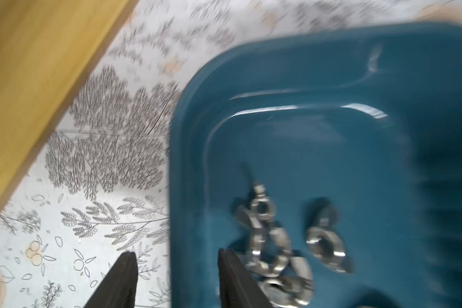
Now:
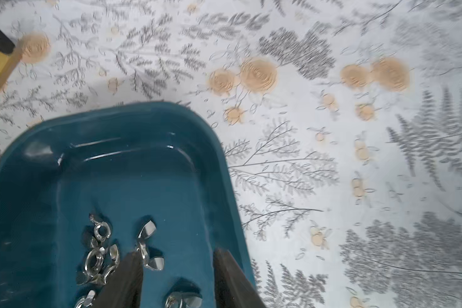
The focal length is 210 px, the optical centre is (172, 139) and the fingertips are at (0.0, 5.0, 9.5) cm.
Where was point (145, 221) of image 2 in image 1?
[321, 204]
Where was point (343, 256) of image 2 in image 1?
out of view
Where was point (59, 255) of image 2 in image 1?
[208, 228]
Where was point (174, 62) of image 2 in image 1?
out of view
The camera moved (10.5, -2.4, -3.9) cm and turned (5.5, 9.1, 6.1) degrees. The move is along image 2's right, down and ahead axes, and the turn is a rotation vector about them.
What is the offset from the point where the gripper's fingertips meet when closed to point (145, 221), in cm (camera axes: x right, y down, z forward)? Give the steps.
In image 1: (321, 204)
Lens distortion: small
Corrected for the turn = (321, 204) rotated by (-5.5, -9.1, -6.1) degrees = (286, 206)
Shift in x = 286 − 145 = 141 px
Pixels from centre = 286 − 172 = 114 px
Depth = (focal length × move right − pixels from centre × move ahead) ÷ shift = (210 × 10.5 − 114 × (-3.9)) ÷ 141 = (2205 − (-444.6)) ÷ 141 = 2649.6 ÷ 141 = 18.8 cm
Right of the camera ≈ -2.4 cm
Down from the camera ≈ 6.8 cm
Offset = (right, down, depth) − fingertips = (-2.4, 6.8, 18.8) − (0.0, 5.0, 9.5) = (-2.4, 1.8, 9.3) cm
Would the fingertips close on that exact spot? no
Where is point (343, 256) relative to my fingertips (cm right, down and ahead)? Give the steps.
In image 1: out of view, so can't triangulate
Depth ≈ 18.1 cm
Right of the camera ≈ 14.8 cm
Down from the camera ≈ 9.4 cm
Offset = (right, down, depth) − fingertips = (14.8, 9.4, 18.1) − (0.0, 5.0, 9.5) = (14.8, 4.4, 8.6) cm
Would the fingertips close on that exact spot? no
